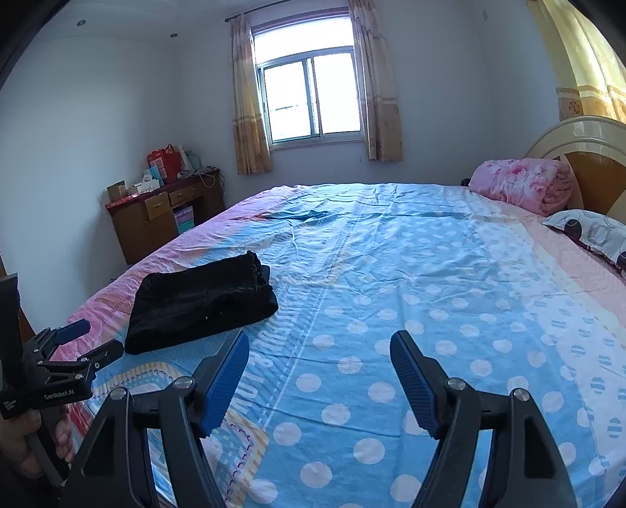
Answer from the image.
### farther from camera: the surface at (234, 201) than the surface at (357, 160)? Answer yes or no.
yes

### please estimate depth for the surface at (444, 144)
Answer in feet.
6.2 ft

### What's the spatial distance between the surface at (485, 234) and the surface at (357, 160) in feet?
6.0 ft

